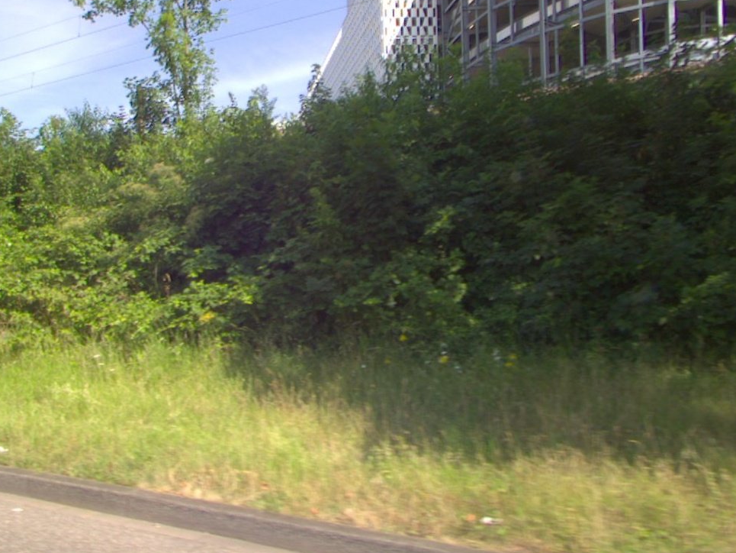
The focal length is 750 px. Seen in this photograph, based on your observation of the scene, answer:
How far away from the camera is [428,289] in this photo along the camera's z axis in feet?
31.7

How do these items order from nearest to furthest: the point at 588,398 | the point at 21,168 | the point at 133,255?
the point at 588,398 < the point at 133,255 < the point at 21,168

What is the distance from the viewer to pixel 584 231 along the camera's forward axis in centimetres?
1096

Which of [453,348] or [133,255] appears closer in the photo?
[453,348]

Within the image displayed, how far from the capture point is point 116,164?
18.7m

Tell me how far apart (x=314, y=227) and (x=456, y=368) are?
2.86 meters

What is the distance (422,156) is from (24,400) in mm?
6733

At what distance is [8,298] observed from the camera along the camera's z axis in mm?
11142

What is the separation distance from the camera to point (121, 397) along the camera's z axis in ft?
27.3

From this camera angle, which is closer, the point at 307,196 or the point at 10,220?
the point at 307,196

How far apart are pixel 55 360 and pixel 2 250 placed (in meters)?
5.14

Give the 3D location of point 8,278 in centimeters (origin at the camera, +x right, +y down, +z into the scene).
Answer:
(-559, 2, 1092)

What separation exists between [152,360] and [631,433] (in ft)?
18.2

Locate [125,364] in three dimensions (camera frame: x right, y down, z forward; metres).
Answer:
(-3.27, 1.15, 9.71)

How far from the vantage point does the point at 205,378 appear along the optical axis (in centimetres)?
882

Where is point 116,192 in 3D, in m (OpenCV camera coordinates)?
(-4.59, -1.50, 13.19)

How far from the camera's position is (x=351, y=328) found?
32.1ft

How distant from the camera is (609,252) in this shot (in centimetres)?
963

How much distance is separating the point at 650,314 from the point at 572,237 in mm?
2181

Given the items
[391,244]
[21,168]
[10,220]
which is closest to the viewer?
[391,244]

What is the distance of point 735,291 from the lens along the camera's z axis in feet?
30.9

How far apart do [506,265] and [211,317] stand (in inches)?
153

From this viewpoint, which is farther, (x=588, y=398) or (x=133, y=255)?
(x=133, y=255)
